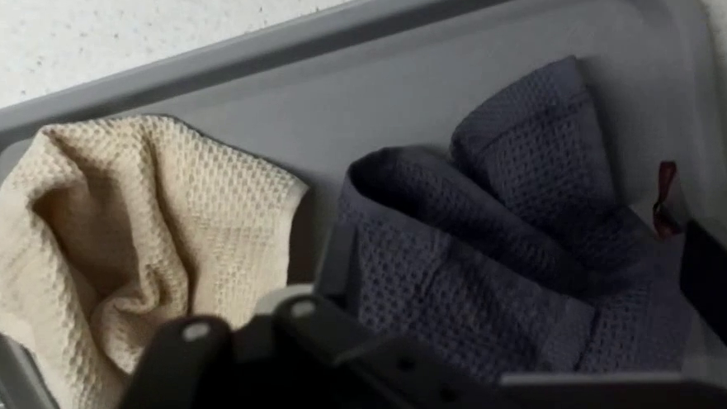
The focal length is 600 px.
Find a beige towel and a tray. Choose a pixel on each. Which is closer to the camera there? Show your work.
Beige towel: pixel (121, 234), depth ≈ 33.4 cm
Tray: pixel (385, 92), depth ≈ 29.4 cm
Compare the depths: 29.4 < 33.4
Closer to the camera: tray
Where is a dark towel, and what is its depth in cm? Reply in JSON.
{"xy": [469, 292], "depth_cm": 25.4}
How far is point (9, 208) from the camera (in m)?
0.284
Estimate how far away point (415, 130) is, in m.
0.299
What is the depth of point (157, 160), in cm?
32.1
